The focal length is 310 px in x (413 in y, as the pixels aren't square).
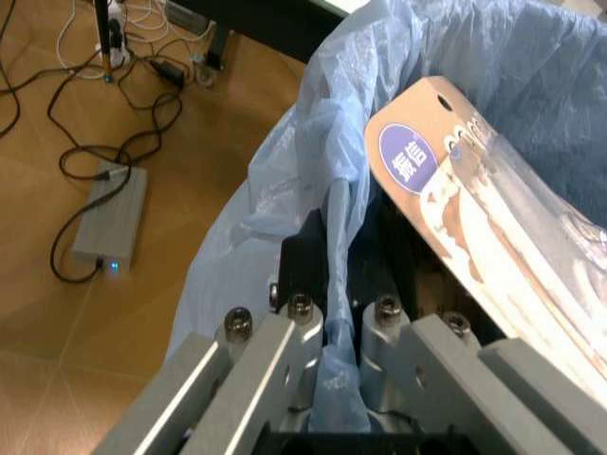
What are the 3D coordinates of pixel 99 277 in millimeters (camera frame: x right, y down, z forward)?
(-541, 96, 819)

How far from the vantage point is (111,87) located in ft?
3.663

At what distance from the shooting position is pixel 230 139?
47.56 inches

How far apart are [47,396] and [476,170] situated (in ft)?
2.910

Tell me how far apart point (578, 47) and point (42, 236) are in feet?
3.473

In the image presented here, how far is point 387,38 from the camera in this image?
0.397 feet

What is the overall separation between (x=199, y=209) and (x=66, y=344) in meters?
0.446

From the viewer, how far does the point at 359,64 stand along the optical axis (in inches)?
4.46

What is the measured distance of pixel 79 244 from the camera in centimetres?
79.6

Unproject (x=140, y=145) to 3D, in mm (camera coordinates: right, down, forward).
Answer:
(-549, -215, 1050)

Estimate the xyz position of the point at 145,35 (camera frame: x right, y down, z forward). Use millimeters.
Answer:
(-662, -616, 1300)

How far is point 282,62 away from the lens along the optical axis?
1.581 meters

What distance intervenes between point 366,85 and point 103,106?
1224 mm

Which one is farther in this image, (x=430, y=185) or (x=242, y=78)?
(x=242, y=78)

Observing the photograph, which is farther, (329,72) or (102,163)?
(102,163)

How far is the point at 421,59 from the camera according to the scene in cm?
13.8

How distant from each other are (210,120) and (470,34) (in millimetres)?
1188

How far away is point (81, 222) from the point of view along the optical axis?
0.824 m

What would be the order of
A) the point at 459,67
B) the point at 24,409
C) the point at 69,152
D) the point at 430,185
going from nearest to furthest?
the point at 430,185
the point at 459,67
the point at 24,409
the point at 69,152

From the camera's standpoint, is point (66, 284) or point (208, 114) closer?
point (66, 284)

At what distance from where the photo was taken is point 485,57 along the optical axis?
0.147 metres

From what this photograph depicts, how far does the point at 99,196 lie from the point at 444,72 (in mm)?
970

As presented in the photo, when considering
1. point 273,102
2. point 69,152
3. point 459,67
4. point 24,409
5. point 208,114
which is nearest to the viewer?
point 459,67
